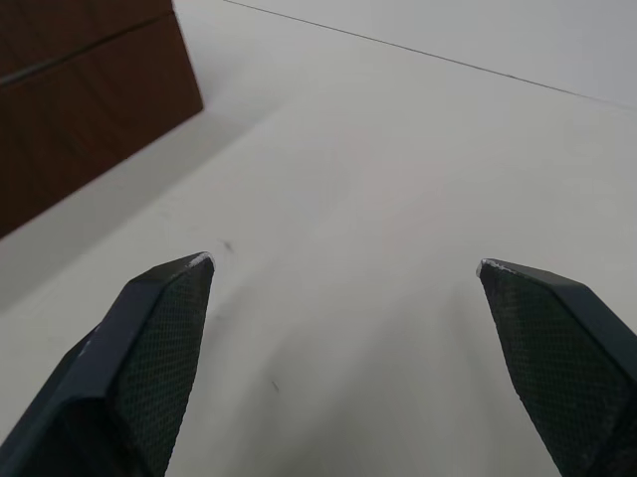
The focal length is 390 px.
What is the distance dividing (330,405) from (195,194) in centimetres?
10.6

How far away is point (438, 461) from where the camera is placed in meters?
0.091

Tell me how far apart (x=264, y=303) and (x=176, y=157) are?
0.096 m

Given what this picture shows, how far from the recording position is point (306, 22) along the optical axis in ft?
0.901

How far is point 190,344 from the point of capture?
0.274ft

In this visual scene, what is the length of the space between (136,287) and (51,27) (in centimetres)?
12.5

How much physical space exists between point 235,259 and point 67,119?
0.090 meters

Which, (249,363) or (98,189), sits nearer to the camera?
(249,363)

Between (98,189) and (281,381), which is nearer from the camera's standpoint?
(281,381)

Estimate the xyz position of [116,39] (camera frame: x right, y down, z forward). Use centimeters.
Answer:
(-8.0, -8.1, 15.4)

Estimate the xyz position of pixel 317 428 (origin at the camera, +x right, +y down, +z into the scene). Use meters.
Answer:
(0.000, 0.051, 0.104)

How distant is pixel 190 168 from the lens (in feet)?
0.588

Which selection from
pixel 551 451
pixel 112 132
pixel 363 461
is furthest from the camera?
pixel 112 132

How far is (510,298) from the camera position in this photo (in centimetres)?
8.7

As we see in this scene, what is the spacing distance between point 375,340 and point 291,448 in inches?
1.50

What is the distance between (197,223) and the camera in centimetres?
15.6

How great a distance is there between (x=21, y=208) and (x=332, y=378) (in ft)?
0.469

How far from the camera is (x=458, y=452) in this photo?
3.58 inches

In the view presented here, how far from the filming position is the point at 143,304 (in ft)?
0.220

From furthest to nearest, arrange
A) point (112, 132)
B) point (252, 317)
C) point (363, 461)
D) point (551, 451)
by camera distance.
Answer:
point (112, 132), point (252, 317), point (363, 461), point (551, 451)

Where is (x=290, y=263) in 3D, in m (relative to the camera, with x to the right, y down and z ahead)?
(-0.010, 0.008, 0.139)

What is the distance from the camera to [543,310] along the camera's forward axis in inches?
2.89

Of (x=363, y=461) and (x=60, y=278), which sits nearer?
(x=363, y=461)
